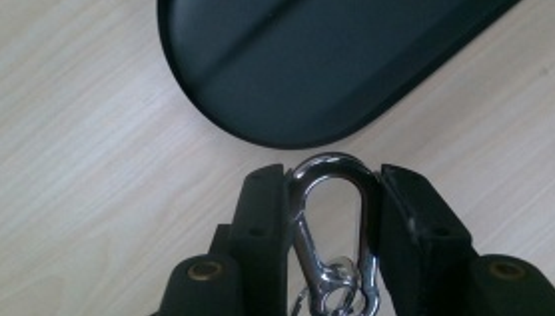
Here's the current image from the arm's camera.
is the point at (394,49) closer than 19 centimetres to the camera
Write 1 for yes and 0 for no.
0

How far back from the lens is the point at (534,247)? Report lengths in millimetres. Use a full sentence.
The point at (534,247) sits 295 millimetres from the camera.

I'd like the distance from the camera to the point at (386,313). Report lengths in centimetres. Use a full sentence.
In camera coordinates, the point at (386,313) has a depth of 29.5 centimetres.

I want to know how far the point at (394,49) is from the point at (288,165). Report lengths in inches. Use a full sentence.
As the crow flies, the point at (394,49) to the point at (288,165) is 4.0 inches.

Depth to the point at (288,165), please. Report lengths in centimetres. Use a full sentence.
The distance between the lens and the point at (288,165) is 28.2 centimetres.

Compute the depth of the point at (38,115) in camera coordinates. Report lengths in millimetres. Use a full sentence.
Seen from the camera, the point at (38,115) lies at a depth of 272 millimetres.

